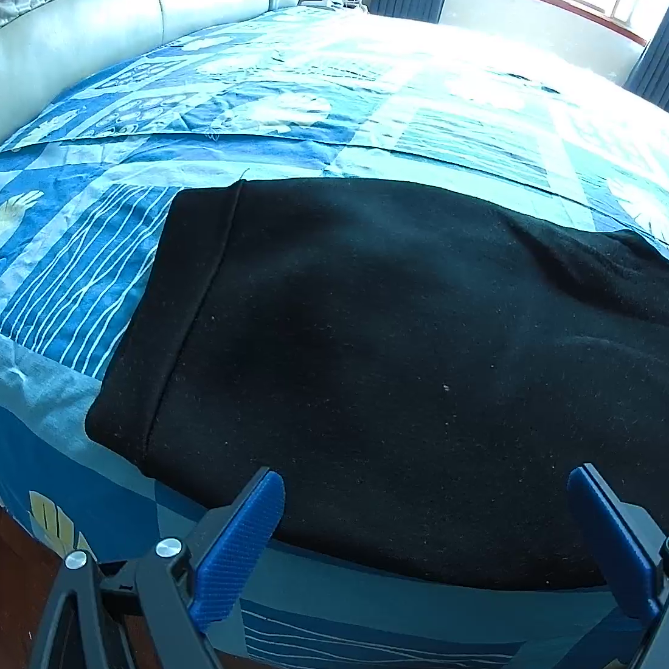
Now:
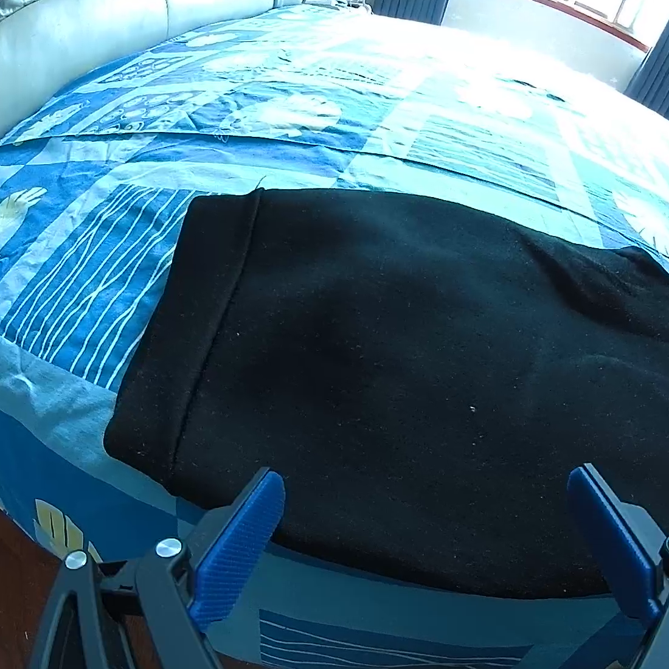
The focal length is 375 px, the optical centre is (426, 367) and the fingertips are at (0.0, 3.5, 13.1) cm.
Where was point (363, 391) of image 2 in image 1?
[332, 373]
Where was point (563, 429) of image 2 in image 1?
[544, 409]
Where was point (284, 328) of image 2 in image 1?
[257, 312]
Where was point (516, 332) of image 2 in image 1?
[495, 312]
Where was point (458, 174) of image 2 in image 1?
[446, 163]
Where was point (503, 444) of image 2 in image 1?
[478, 424]
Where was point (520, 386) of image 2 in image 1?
[498, 365]
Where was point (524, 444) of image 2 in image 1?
[501, 425]
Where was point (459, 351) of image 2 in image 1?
[433, 330]
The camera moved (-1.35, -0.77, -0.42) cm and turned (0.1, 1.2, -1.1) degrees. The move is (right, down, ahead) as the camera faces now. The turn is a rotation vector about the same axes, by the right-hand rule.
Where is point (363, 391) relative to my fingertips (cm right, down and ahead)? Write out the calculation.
In image 1: (332, 373)
Lens distortion: small
Corrected for the turn = (332, 373) rotated by (-0.1, -1.2, 1.1) degrees = (324, 372)
Shift in x = 324 − 363 = -39 px
Pixels from centre = 324 − 426 = -102 px
Depth = (focal length × move right − pixels from centre × move ahead) / shift = (375 × (-1.35) − (-102) × (-0.42)) / (-39) = (-506.25 − 42.84) / (-39) = -549.09 / (-39) = 14.1 cm
Right of the camera = (x − centre x) × depth / focal length = (363 − 426) × 14.1 / 375 = -2.4 cm
Down from the camera = (y − centre y) × depth / focal length = (391 − 367) × 14.1 / 375 = 0.9 cm
From the fingertips = (right, down, depth) − fingertips = (-2.4, 0.9, 14.1) − (0.0, 3.5, 13.1) = (-2.4, -2.6, 1.0) cm
Between the fingers? no
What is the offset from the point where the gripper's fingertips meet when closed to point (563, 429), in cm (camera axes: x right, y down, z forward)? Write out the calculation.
In image 1: (544, 409)
Lens distortion: too large to triangulate
Depth ≈ 15.2 cm
Right of the camera ≈ 5.9 cm
Down from the camera ≈ 2.7 cm
From the fingertips = (right, down, depth) − fingertips = (5.9, 2.7, 15.2) − (0.0, 3.5, 13.1) = (5.9, -0.8, 2.1) cm
Between the fingers? no
